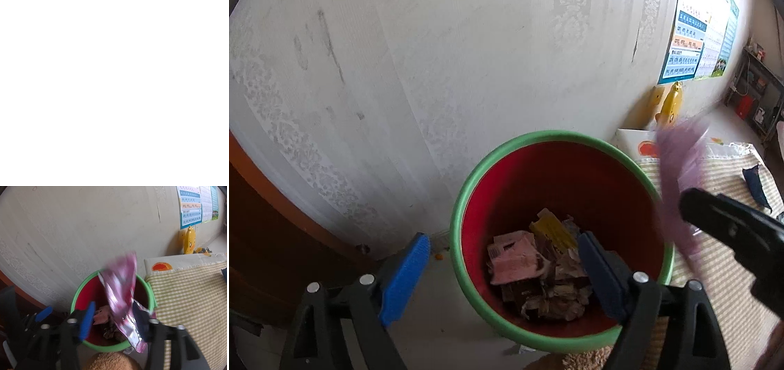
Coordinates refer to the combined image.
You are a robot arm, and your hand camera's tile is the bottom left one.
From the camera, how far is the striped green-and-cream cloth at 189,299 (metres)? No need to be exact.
0.18

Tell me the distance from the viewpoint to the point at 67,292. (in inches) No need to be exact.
20

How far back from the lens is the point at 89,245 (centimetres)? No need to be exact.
37

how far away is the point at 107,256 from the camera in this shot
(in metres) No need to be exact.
0.44

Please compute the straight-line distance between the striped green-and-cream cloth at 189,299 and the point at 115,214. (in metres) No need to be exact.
0.38

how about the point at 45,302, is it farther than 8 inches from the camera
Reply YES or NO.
YES

